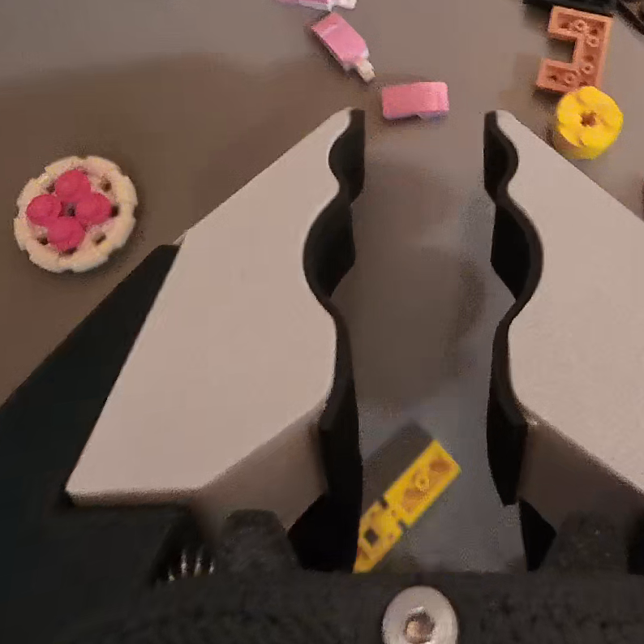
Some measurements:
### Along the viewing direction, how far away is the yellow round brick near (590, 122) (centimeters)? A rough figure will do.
15 centimeters, roughly.

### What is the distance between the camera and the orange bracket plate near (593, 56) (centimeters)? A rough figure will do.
Approximately 15 centimeters.

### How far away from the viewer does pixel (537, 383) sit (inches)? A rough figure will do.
Depth: 3 inches.

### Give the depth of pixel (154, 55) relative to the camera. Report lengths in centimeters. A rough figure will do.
Roughly 17 centimeters from the viewpoint.

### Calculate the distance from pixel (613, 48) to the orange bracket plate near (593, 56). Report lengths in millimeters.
9 millimeters

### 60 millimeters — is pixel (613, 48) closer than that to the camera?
No.

